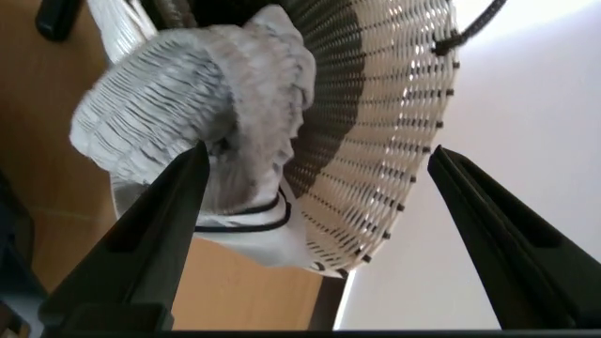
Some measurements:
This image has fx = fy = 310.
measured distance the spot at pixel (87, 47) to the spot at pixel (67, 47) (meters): 0.028
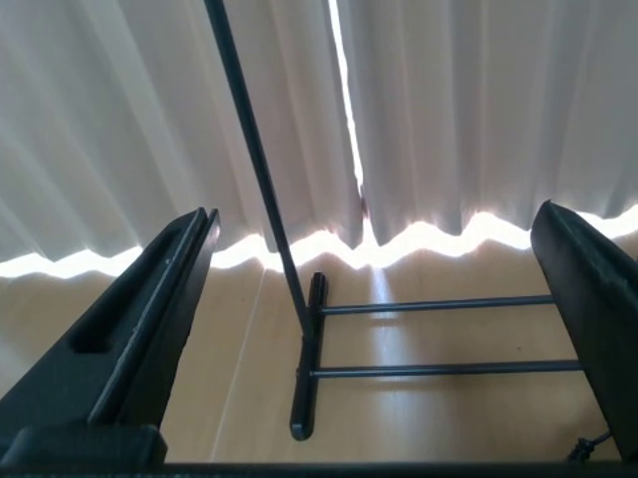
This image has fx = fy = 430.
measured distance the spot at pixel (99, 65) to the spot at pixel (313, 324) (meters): 0.685
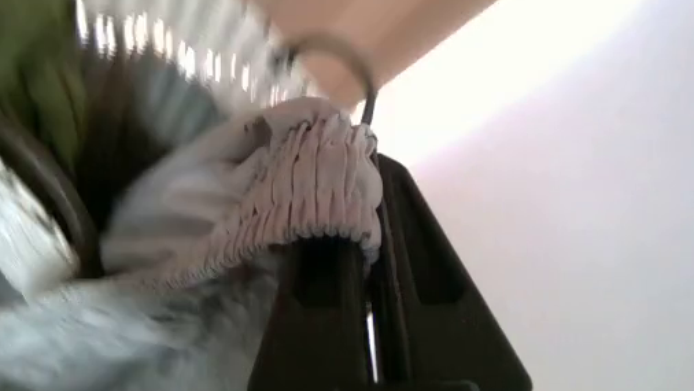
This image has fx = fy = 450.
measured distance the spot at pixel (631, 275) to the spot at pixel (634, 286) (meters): 0.014
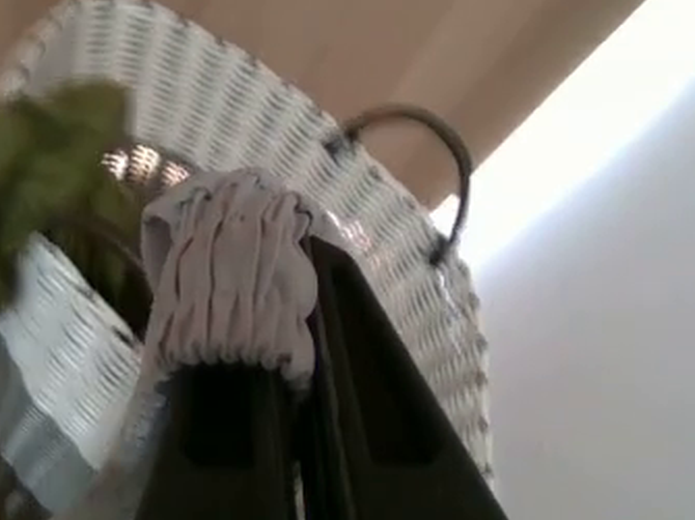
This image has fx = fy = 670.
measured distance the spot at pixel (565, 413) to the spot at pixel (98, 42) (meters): 0.693
